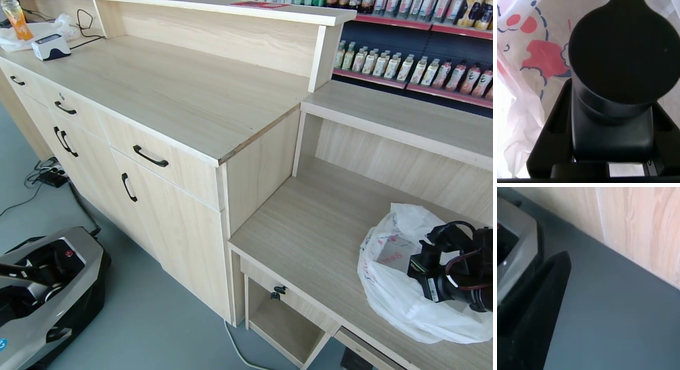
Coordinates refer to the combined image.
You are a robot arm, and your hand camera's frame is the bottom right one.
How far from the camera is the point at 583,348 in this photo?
104.1 centimetres

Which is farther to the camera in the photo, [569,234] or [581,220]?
[569,234]

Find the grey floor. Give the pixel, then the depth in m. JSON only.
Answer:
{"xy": [615, 330], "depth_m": 1.055}

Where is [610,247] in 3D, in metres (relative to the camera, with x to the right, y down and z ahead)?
(0.096, -0.129, 1.124)

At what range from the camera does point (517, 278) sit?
3.239 feet

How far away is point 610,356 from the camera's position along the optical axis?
3.317 feet

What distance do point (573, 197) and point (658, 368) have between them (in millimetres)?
708

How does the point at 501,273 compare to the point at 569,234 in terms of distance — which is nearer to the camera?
the point at 501,273

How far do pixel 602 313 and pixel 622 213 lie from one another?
1.370 feet

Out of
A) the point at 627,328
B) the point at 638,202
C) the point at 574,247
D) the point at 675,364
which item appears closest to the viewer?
the point at 638,202

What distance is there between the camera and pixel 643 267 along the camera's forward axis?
42.27 inches

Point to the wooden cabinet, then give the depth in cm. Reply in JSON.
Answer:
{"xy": [656, 191], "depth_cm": 70.7}

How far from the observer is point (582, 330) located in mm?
1073

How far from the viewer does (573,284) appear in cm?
117.3

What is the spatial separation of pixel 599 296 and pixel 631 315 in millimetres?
155

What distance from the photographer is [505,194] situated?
140.7 cm

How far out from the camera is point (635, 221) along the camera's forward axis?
875 millimetres

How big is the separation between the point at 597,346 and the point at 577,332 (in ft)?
0.316

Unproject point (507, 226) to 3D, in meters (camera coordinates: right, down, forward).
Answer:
(-0.277, -0.187, 1.041)
